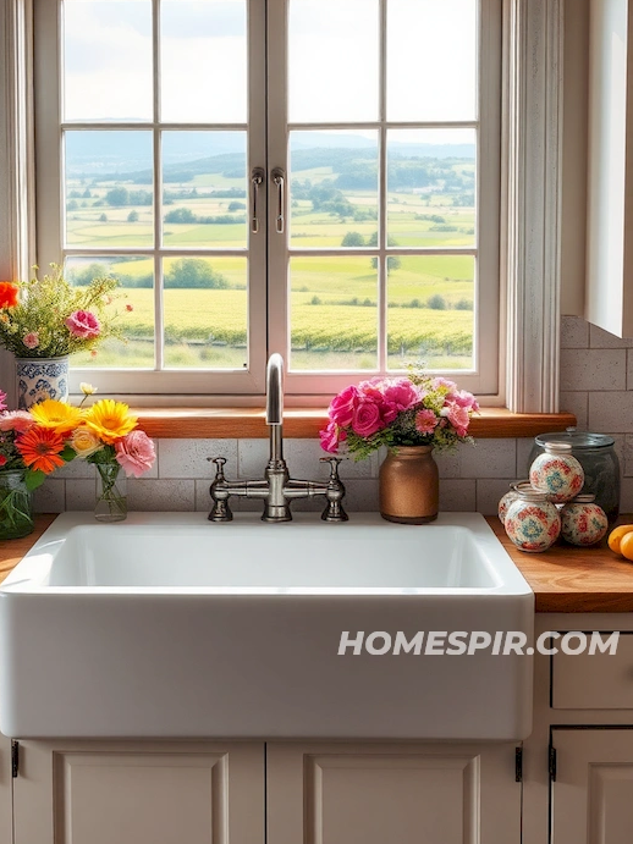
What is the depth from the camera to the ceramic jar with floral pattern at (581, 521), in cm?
238.5
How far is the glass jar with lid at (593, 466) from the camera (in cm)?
250.8
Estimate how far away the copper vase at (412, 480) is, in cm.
253.5
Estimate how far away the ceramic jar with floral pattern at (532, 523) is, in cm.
233.4
